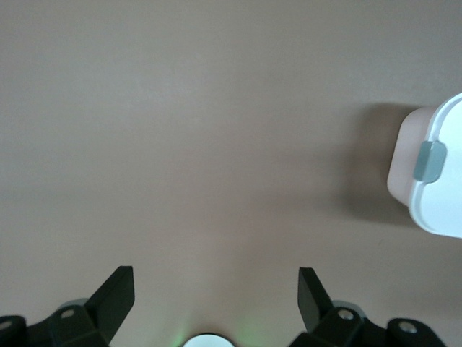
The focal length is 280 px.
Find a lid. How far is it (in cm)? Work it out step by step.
Location: (435, 202)
Edge pixels: (435, 111), (435, 233)
Size in the image = 233 − 111 = 122 px
Physical size ≈ 20.0 cm
Distance = focal length × physical size ÷ size in the image = 280 × 20.0 ÷ 122 = 45.9 cm
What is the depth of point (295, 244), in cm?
63.3
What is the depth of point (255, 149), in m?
0.59
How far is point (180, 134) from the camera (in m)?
0.59
